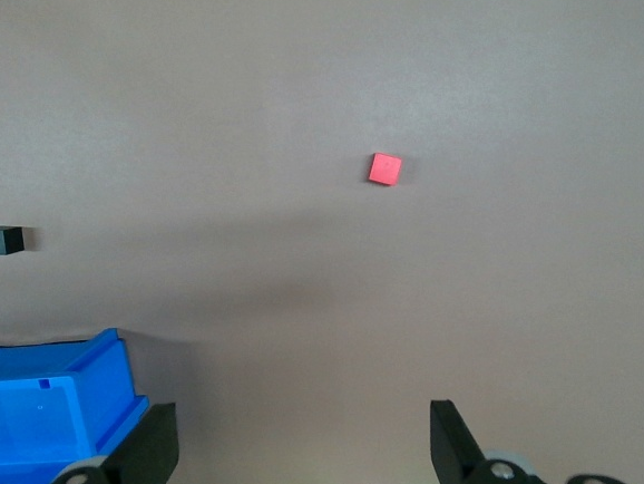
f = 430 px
### Estimate the distance between the camera and point column 158, row 357. In inches, please. Just the number.
26.0

### How far from point column 47, row 425 is point column 509, row 156? In inches, please. Just the number.
31.5

### Quick check: how far is point column 452, row 477 from point column 235, row 288? In inches, please. Just the number.
21.0

### What's the depth of point column 452, row 477 in this frame? In inches, please. Just the number.
4.7

### What's the z-distance of point column 47, row 425 from the camera? In inches, please. Just the number.
26.8

### how much further back is point column 320, row 444 compared to point column 509, row 156
In inches, please. Just the number.
4.5

### From where this photo was taken, how far away is point column 235, row 288? In inches, please. Just the number.
24.7

### What is the distance between point column 158, row 357 and point column 320, row 444, measured point to point? In inches, please. Just the number.
11.3

